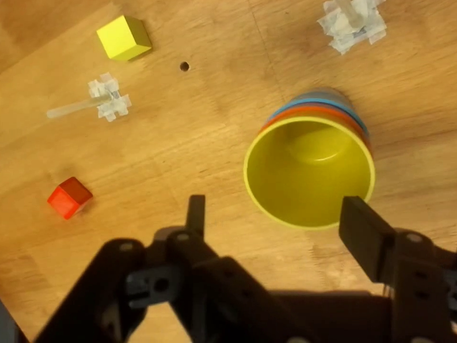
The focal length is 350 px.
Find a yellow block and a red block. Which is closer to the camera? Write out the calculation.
Yellow block: at (123, 36), depth ≈ 32.3 cm
Red block: at (70, 196), depth ≈ 43.3 cm
Comparison: 32.3 < 43.3
Closer to the camera: yellow block
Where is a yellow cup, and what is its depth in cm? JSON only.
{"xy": [309, 163], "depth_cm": 30.4}
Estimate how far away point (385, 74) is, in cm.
28.9
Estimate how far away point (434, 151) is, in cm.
30.0
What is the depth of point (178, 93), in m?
0.359
